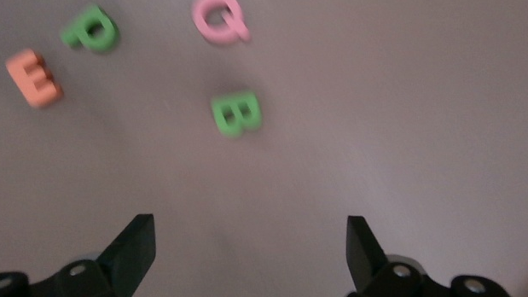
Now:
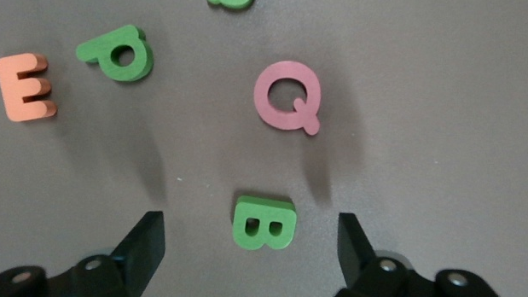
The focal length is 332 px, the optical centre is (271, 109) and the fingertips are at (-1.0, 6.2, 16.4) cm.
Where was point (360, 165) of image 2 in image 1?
[291, 52]
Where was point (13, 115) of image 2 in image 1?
[32, 102]
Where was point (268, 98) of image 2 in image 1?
[207, 24]
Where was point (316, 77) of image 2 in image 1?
out of view
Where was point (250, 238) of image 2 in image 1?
[232, 127]
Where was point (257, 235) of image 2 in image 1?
[236, 123]
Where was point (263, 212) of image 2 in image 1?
[232, 102]
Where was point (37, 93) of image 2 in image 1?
[44, 78]
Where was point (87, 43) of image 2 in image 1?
[66, 29]
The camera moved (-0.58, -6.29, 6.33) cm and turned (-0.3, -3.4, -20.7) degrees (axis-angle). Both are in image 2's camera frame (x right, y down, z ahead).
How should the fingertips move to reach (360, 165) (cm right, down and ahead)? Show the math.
In image 1: (291, 52)
Lens distortion: small
Corrected for the turn = (291, 52) rotated by (0.3, 3.4, 20.7) degrees = (330, 64)
Disparity in y = 64 − 165 = -101 px
Pixels from centre = 64 − 109 = -45 px
Depth = (focal length × move down − pixels from centre × move ahead) / disparity = (332 × (-6.29) − (-45) × 6.33) / (-101) = (-2088.28 − (-284.85)) / (-101) = -1803.43 / (-101) = 17.9 cm
Right of the camera = (x − centre x) × depth / focal length = (360 − 271) × 17.9 / 332 = 4.8 cm
Down from the camera = (y − centre y) × depth / focal length = (165 − 109) × 17.9 / 332 = 3.0 cm
Offset = (right, down, depth) − fingertips = (4.8, 3.0, 17.9) − (-1.0, 6.2, 16.4) = (5.8, -3.2, 1.5) cm
Between the fingers? no
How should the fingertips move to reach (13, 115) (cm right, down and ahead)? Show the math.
In image 1: (32, 102)
Lens distortion: small
Corrected for the turn = (32, 102) rotated by (0.3, 3.4, 20.7) degrees = (77, 23)
Disparity in y = 23 − 115 = -92 px
Pixels from centre = 23 − 109 = -86 px
Depth = (focal length × move down − pixels from centre × move ahead) / disparity = (332 × (-6.29) − (-86) × 6.33) / (-92) = (-2088.28 − (-544.38)) / (-92) = -1543.9 / (-92) = 16.8 cm
Right of the camera = (x − centre x) × depth / focal length = (13 − 271) × 16.8 / 332 = -13.1 cm
Down from the camera = (y − centre y) × depth / focal length = (115 − 109) × 16.8 / 332 = 0.3 cm
Offset = (right, down, depth) − fingertips = (-13.1, 0.3, 16.8) − (-1.0, 6.2, 16.4) = (-12.1, -5.9, 0.4) cm
Between the fingers? no
